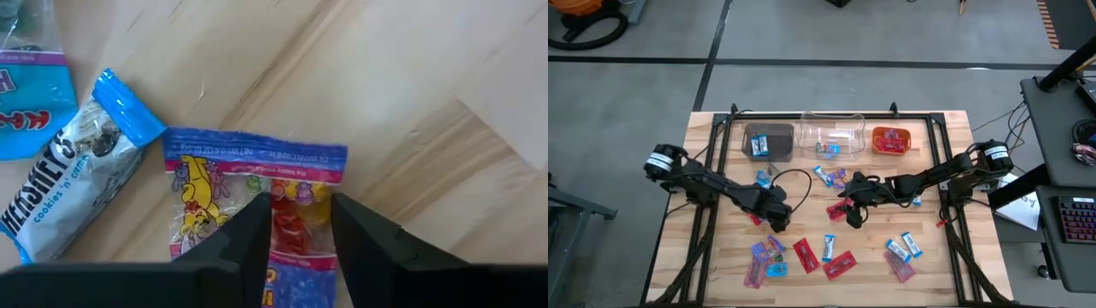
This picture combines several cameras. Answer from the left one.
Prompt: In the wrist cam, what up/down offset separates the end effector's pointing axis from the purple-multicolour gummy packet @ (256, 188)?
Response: up: 8 mm

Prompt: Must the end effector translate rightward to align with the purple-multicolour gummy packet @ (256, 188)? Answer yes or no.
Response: no

